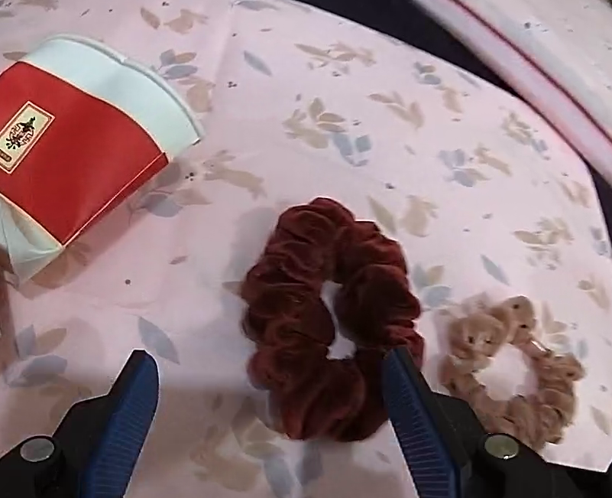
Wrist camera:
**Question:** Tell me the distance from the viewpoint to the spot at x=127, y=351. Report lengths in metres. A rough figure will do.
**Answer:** Depth: 0.15 m.

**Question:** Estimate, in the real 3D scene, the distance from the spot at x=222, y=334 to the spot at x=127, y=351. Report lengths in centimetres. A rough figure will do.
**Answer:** Estimated: 4 cm.

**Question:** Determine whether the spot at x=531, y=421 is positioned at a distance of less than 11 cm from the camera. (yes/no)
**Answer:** no

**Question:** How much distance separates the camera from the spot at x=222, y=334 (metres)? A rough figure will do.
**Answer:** It's roughly 0.17 m from the lens.

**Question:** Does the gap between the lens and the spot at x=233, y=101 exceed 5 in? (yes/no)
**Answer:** yes

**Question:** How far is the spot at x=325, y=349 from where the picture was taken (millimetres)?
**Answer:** Close to 155 mm.

